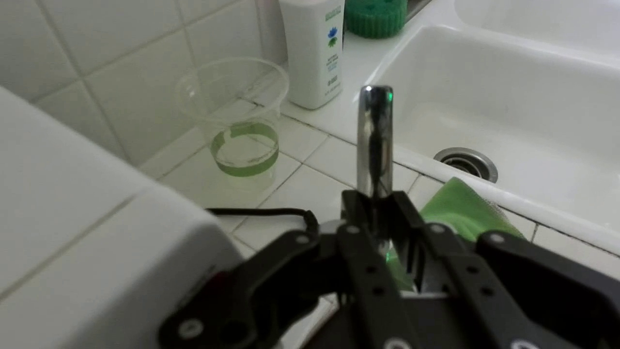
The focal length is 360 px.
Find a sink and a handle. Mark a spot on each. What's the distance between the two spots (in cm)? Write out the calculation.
Sink: at (523, 106), depth ≈ 65.7 cm
Handle: at (374, 141), depth ≈ 16.3 cm
Difference across the image ≈ 38.1 cm
Depth difference = 65.7 − 16.3 = 49.4 cm
Total distance = √(difference across the image² + depth difference²) = √(38.1² + 49.4²) = 62.4 cm
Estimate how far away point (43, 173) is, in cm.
9.9
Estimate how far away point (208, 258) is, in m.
0.095
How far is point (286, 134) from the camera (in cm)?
42.7
